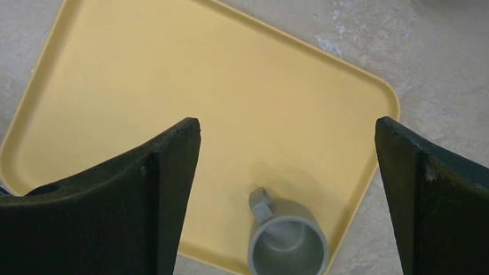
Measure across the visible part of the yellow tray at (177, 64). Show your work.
True span ≈ 30.9 cm
Edge pixels: (38, 62), (361, 201)
Span in the image = √((361 − 38)² + (201 − 62)²) = 352 px
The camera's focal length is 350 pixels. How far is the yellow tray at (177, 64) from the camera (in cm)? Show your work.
Depth = focal length × true span / span in the image = 350 × 30.9 / 352 = 30.7 cm
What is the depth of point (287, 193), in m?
0.331
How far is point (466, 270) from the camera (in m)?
0.075
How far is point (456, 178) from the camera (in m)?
0.081
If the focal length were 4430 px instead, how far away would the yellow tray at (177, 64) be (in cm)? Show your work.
Depth = focal length × true span / span in the image = 4430 × 30.9 / 352 = 388.9 cm
